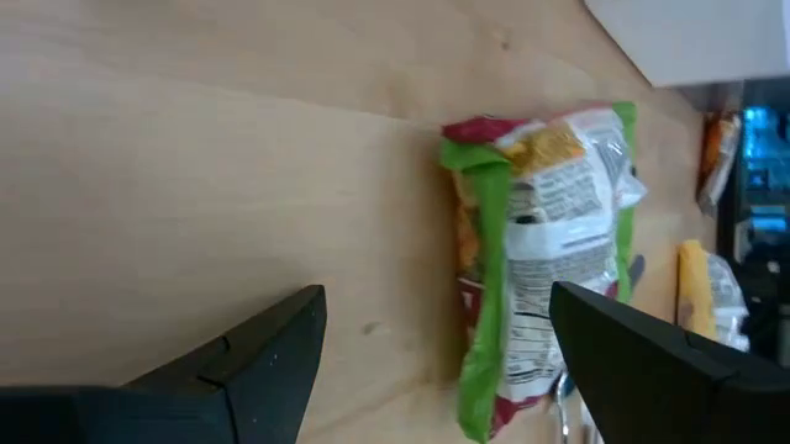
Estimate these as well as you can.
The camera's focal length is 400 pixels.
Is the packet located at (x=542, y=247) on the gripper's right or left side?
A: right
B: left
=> A
